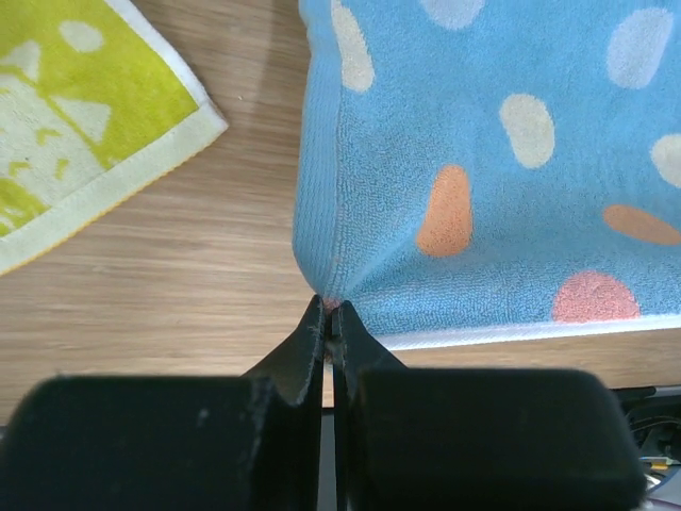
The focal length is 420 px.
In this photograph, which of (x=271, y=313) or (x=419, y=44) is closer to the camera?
(x=419, y=44)

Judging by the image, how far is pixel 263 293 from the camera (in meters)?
0.24

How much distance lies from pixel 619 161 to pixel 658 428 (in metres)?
0.34

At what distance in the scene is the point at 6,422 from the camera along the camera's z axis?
0.738ft

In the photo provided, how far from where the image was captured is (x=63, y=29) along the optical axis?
0.16 metres

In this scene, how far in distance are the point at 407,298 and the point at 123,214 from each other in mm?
144

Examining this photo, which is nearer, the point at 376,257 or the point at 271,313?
the point at 376,257

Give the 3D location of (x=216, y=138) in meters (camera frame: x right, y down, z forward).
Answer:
(-0.061, -0.058, 0.204)

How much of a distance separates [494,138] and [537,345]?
0.19 metres

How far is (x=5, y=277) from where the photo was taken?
19.9cm

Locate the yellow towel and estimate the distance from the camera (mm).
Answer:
[75, 117], 180 mm

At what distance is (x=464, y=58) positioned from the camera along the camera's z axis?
210mm

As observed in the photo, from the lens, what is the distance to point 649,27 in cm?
24.1

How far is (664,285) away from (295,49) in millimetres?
215

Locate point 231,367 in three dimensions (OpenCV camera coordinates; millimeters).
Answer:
(-67, 67, 255)

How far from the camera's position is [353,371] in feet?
0.27

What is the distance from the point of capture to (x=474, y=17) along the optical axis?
0.688 feet

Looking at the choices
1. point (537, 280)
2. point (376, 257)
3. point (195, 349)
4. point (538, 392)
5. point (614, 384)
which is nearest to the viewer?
point (538, 392)
